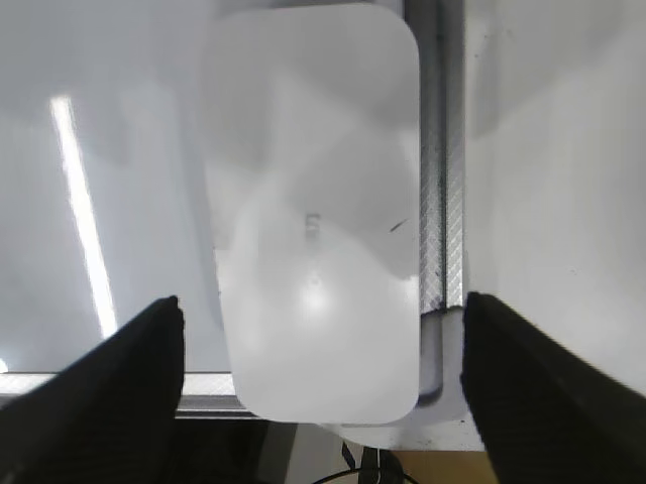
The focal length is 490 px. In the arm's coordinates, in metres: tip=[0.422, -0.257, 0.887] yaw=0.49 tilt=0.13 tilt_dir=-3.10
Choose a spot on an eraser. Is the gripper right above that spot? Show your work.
Eraser: pixel (315, 212)
Spot straight below the gripper: (330, 270)
Offset right in the image ≈ -0.005 m
Offset up in the image ≈ 0.018 m
Image right, in the arm's axes = (cos(yaw), sin(yaw)) = (cos(0.49), sin(0.49)) = (0.882, 0.471)
Image up, in the arm's axes = (-sin(yaw), cos(yaw)) = (-0.471, 0.882)
Move = offset right * image right + offset up * image up = -0.005 * (0.882, 0.471) + 0.018 * (-0.471, 0.882) = (-0.013, 0.014) m
Goal = tip + move = (0.422, -0.257) + (-0.013, 0.014) = (0.409, -0.243) m
Length of the move = sqrt((-0.013)^2 + 0.014^2) = 0.019 m
Lined up (within 0.02 m)? 0.019 < 0.02, so yes
